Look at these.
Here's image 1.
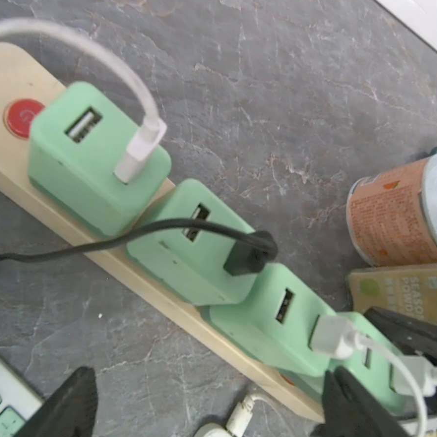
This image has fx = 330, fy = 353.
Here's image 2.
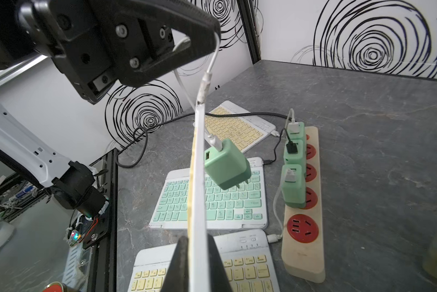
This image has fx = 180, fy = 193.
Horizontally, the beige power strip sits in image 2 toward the right.
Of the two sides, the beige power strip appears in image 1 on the left.
